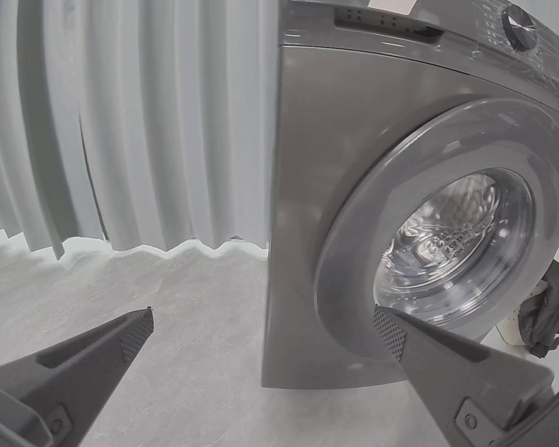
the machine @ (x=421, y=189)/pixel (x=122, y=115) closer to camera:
The machine @ (x=421, y=189).
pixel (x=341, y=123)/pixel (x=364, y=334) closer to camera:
Pixel (x=341, y=123).
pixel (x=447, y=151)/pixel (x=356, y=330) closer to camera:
Pixel (x=447, y=151).
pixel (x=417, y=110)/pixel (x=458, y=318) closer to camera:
Pixel (x=417, y=110).
